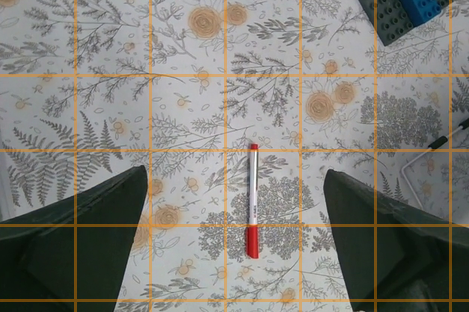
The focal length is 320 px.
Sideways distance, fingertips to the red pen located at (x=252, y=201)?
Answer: right: 2.0 centimetres
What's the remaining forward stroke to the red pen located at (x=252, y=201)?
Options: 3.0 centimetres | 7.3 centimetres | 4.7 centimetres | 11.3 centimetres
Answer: 11.3 centimetres
